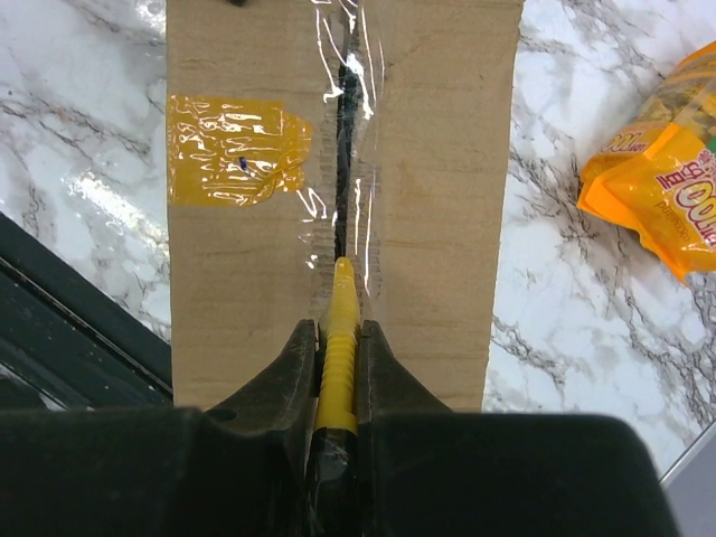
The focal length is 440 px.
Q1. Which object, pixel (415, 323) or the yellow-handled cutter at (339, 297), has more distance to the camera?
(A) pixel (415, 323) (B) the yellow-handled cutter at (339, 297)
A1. A

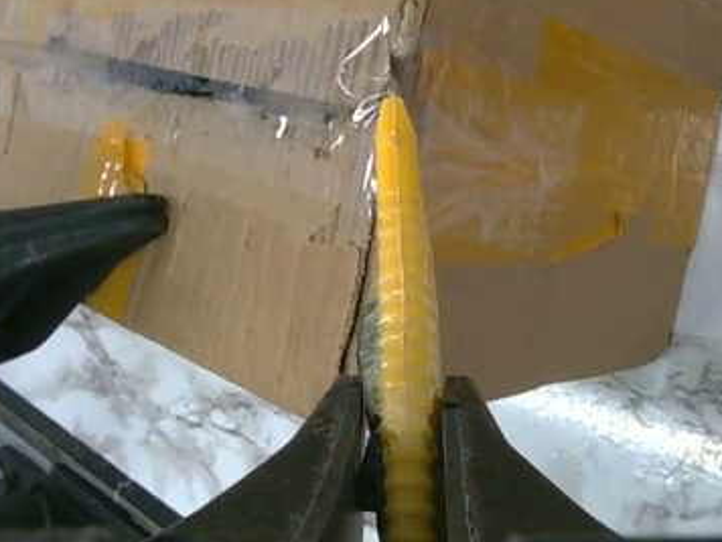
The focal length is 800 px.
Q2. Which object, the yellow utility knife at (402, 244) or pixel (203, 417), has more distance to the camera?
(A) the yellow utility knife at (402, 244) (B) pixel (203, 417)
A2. B

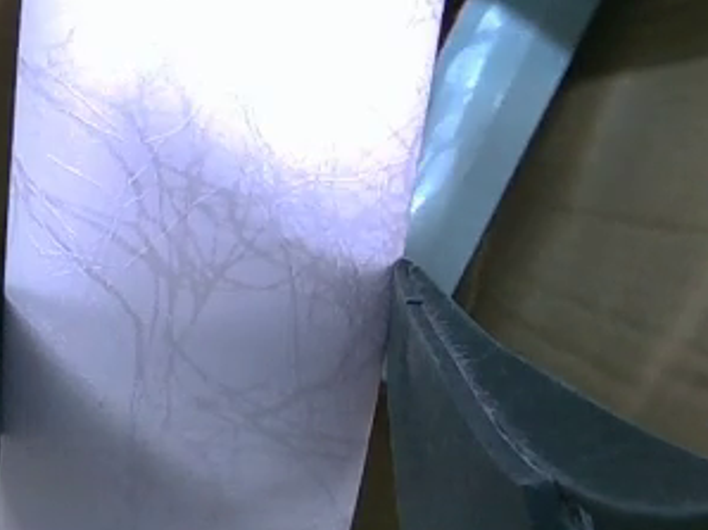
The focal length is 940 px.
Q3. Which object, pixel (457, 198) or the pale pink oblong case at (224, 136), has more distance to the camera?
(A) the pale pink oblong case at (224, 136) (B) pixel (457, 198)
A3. B

